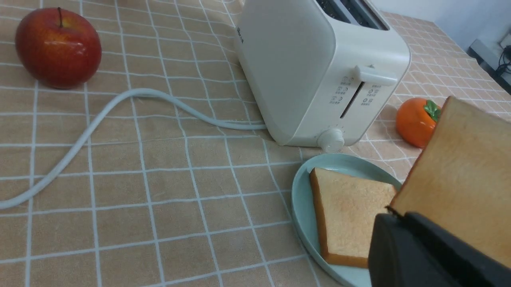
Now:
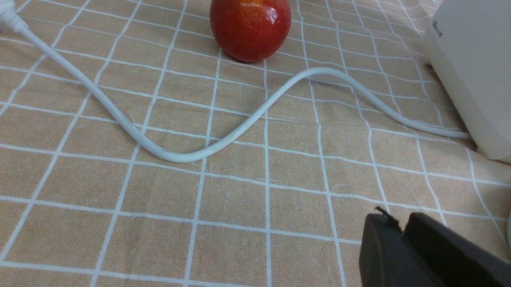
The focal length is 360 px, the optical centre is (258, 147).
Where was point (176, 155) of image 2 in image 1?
[1, 203]
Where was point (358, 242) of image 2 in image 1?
[175, 238]
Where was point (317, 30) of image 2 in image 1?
[138, 40]
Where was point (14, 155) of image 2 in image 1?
out of view
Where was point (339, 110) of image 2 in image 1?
[160, 122]
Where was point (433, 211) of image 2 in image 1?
[236, 196]
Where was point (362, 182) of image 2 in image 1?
[180, 186]
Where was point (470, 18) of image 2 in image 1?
[260, 31]
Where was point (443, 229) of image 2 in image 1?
on the gripper
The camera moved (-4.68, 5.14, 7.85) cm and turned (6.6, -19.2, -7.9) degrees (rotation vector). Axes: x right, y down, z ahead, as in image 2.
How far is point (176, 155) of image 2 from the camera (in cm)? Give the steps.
In image 1: (1, 203)
Lens distortion: small
Corrected for the turn = (1, 203) rotated by (-6.6, 19.2, 7.9) degrees = (143, 211)
Shift in y = 211 - 155 = 56 px
Pixels from centre = 211 - 147 = 64 px
Depth = (focal length * move down - pixels from centre * move ahead) / shift = (360 * 5.14 - 64 * 7.85) / 56 = (1850.4 - 502.4) / 56 = 1348 / 56 = 24.1 cm
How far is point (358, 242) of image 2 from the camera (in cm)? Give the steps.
In image 1: (175, 238)
Lens distortion: small
Corrected for the turn = (175, 238) rotated by (-6.6, 19.2, 7.9) degrees = (282, 277)
Shift in x = 282 - 358 = -76 px
Pixels from centre = 282 - 258 = 24 px
Depth = (focal length * move right - pixels from centre * move ahead) / shift = (360 * (-4.68) - 24 * 7.85) / (-76) = (-1684.8 - 188.4) / (-76) = -1873.2 / (-76) = 24.6 cm
